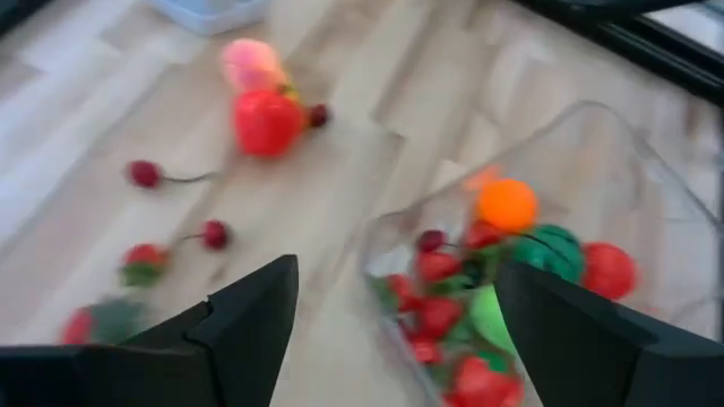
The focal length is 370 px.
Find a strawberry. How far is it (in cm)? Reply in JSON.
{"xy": [441, 310], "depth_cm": 28.3}
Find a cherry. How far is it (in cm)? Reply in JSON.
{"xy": [433, 237], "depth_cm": 31.6}
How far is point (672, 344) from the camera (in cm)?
5.8
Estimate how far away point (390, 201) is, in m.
0.343
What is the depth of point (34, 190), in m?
0.284
